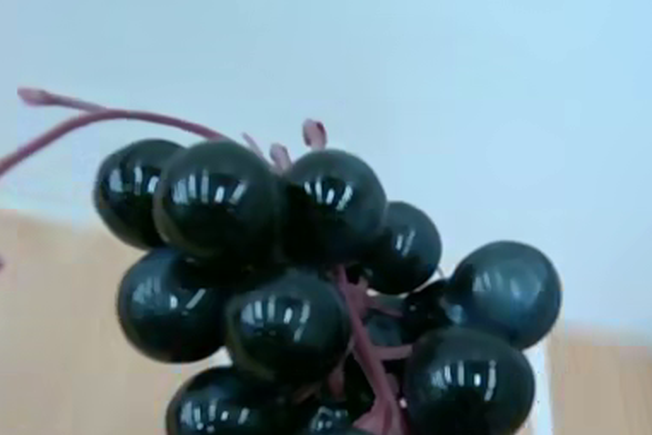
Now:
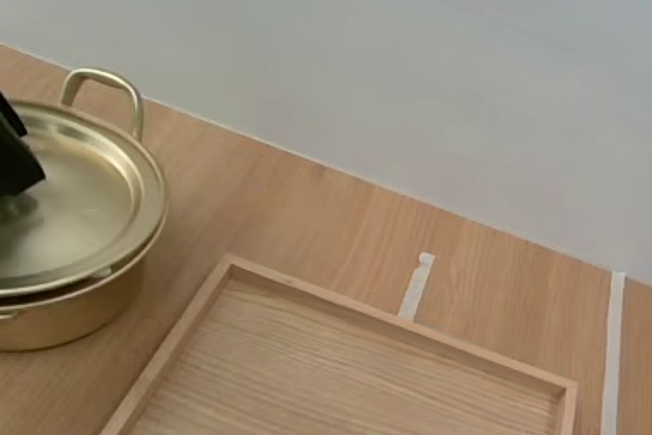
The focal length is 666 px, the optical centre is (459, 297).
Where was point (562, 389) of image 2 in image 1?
out of view
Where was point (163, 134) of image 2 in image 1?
out of view
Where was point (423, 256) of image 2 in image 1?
hidden
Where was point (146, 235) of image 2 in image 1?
out of view
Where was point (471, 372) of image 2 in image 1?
out of view
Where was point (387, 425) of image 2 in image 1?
out of view
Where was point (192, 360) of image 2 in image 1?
out of view
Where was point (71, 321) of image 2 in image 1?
out of view
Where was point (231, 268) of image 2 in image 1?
out of view
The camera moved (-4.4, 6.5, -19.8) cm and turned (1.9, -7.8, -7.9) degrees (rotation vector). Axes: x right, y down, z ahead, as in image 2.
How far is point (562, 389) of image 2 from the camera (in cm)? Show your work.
In image 1: out of view, so can't triangulate
Depth ≈ 46.7 cm
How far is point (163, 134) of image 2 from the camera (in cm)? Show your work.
In image 1: out of view, so can't triangulate
Depth ≈ 54.1 cm
